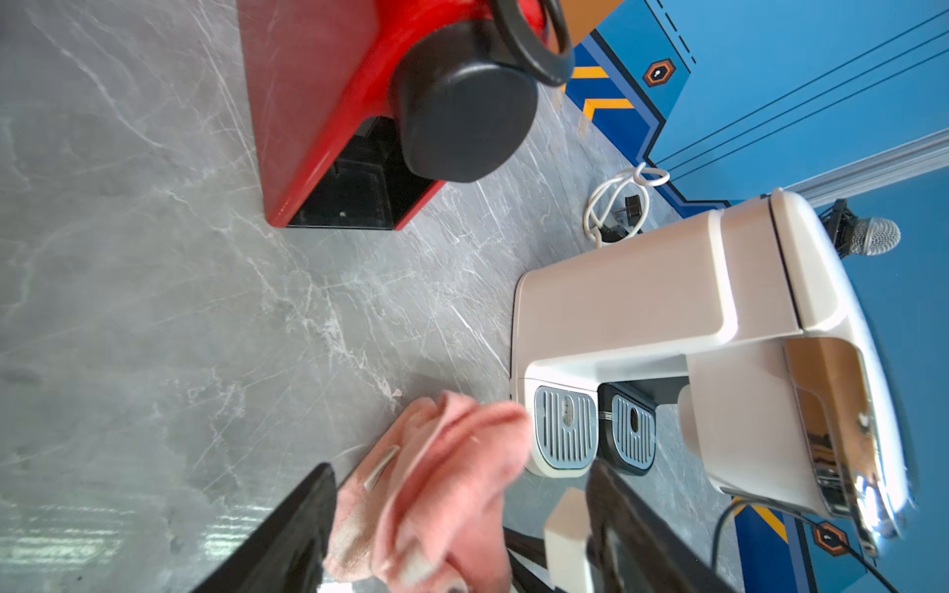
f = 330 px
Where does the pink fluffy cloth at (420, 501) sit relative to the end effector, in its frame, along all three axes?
It's 2.5 cm to the left, 10.1 cm down and 5.8 cm forward.
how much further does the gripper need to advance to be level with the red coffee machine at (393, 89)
Around 8.6 cm forward.
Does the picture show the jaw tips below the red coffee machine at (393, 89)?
Yes.
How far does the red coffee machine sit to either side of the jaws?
2.7 cm to the left or so.
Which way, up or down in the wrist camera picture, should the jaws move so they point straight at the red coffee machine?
Shift up, then it points at the red coffee machine.
